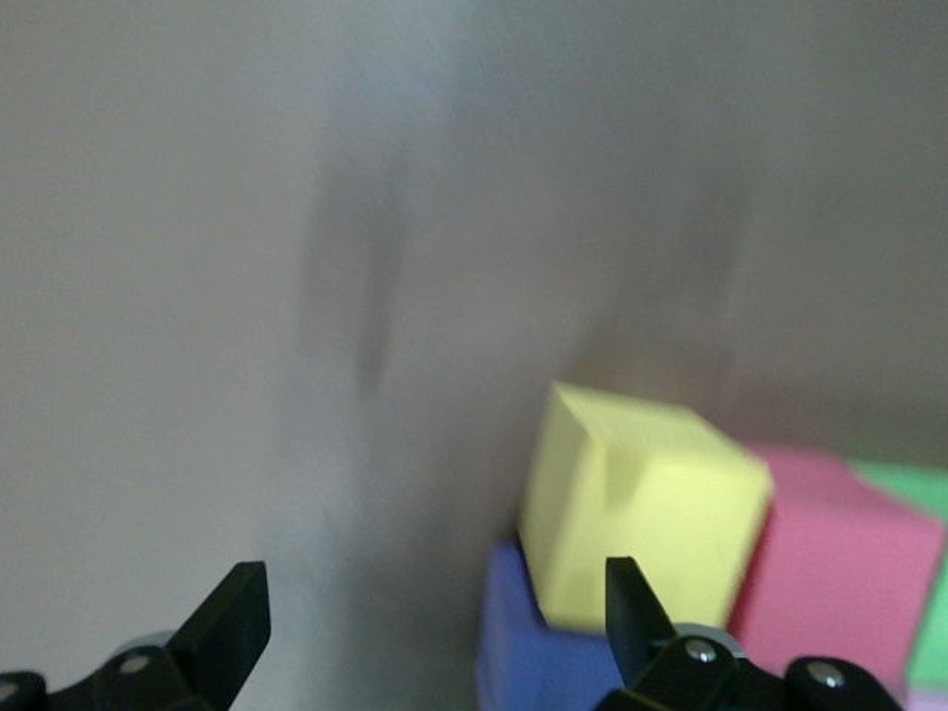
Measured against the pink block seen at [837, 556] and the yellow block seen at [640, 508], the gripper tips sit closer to the yellow block.
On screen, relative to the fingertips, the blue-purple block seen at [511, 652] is lower.
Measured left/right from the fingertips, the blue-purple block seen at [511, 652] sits 21mm right.
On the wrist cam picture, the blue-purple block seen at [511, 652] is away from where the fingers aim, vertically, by 31mm down.
